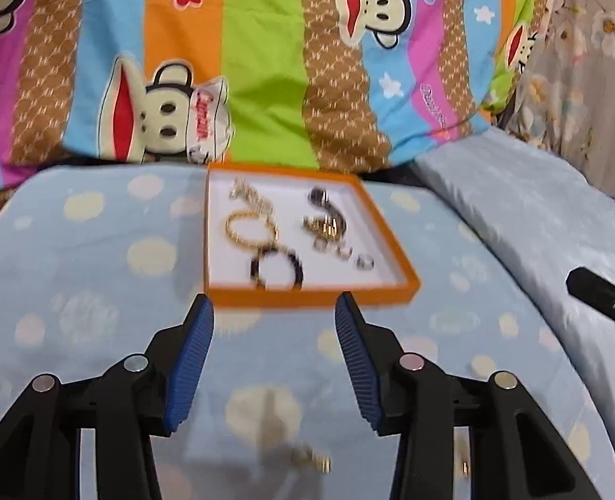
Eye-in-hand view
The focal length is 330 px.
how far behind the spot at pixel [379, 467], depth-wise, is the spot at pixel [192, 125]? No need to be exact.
25cm

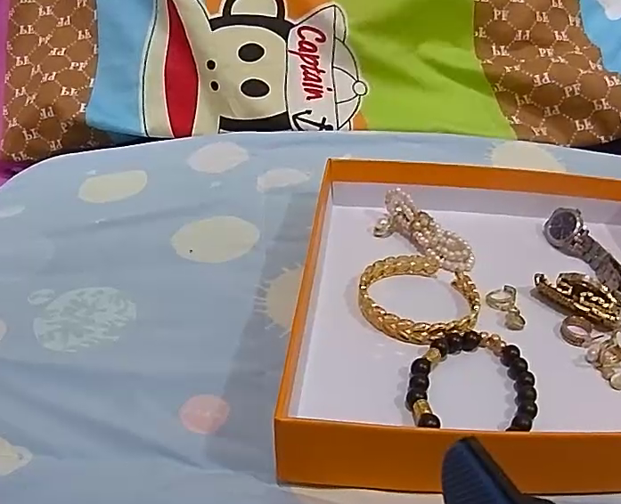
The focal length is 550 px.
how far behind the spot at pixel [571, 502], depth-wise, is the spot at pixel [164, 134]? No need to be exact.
34cm

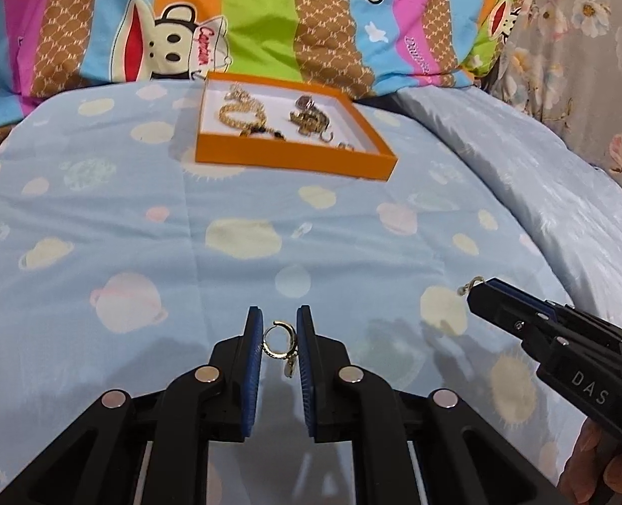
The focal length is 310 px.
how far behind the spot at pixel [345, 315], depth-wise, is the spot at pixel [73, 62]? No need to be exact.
12cm

